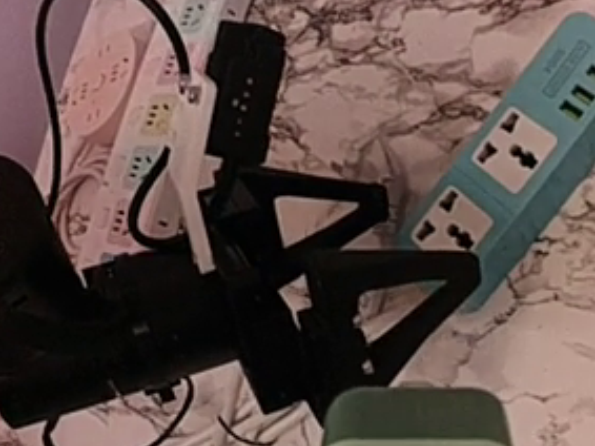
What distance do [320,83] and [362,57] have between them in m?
0.035

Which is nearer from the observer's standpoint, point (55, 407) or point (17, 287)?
point (17, 287)

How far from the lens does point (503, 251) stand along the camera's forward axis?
338 mm

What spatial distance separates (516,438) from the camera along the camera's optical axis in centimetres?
32.7

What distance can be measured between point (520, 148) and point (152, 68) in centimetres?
33.1

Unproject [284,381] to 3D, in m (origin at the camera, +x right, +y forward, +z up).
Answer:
(-0.005, 0.277, -0.061)

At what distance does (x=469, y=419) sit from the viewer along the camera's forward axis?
0.093m

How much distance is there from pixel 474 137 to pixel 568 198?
0.057 meters

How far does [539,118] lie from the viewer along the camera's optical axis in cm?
33.2

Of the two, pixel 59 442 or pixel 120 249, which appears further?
pixel 59 442

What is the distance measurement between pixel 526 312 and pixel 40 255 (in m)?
0.230

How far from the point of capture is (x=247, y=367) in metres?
0.277

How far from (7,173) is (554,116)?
0.793ft

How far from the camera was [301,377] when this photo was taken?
0.910ft

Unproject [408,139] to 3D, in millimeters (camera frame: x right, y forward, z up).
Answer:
(65, 418, 48)

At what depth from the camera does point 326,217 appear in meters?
0.435

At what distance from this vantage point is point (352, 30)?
0.474 metres

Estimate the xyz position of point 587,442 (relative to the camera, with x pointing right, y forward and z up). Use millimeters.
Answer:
(130, 304, -102)

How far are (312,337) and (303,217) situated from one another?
185mm

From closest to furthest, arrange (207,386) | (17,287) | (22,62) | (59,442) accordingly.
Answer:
(17,287) → (207,386) → (59,442) → (22,62)

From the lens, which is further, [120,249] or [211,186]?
[120,249]

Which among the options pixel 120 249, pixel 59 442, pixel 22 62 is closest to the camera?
pixel 120 249

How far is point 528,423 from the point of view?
325mm
